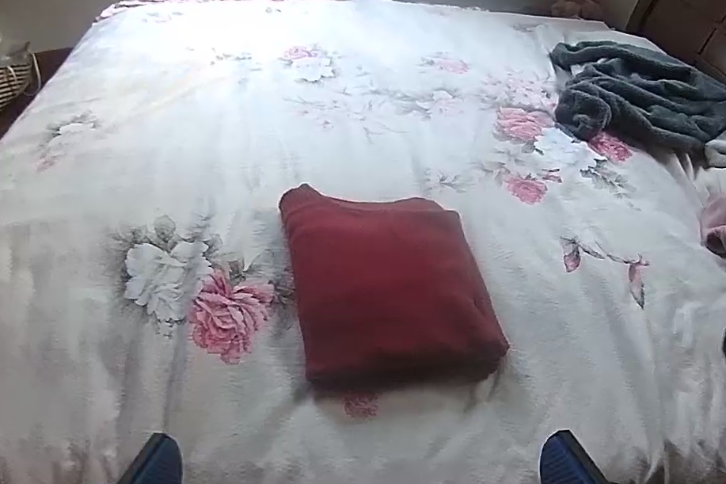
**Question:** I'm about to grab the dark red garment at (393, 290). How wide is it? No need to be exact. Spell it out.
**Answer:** twenty-four centimetres

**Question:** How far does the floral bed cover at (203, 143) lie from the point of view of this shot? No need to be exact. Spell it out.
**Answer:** eighty-three centimetres

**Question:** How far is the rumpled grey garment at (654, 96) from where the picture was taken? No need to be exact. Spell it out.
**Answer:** ninety-nine centimetres

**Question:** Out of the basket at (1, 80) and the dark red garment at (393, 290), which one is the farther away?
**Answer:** the basket

